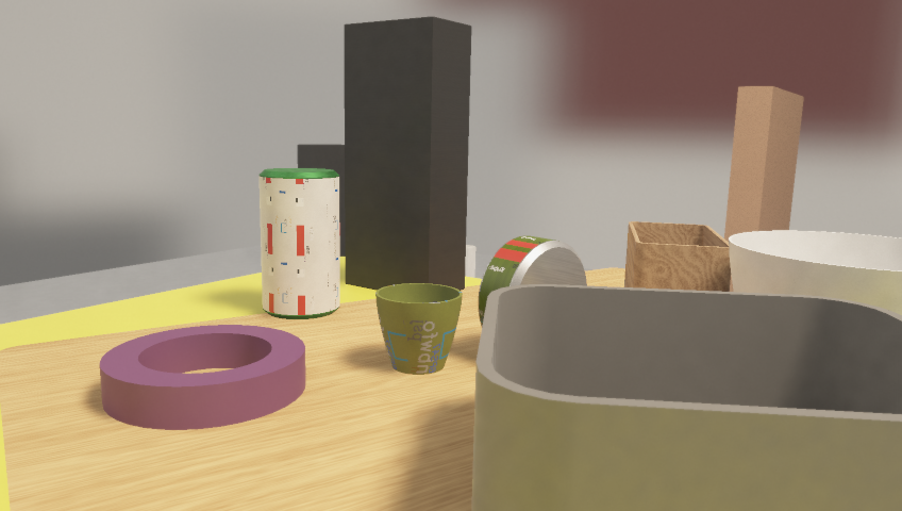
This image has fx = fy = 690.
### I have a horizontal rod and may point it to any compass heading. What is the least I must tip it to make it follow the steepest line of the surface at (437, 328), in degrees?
79 degrees.

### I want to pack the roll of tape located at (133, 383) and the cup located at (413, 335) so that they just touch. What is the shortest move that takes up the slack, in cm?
5 cm.

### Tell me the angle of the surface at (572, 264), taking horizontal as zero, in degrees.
90 degrees.

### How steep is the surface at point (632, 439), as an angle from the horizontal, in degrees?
90 degrees.

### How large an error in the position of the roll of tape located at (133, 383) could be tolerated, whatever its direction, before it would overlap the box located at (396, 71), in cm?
21 cm.

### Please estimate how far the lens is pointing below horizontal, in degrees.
10 degrees.

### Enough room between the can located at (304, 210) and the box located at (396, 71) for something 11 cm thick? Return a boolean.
False

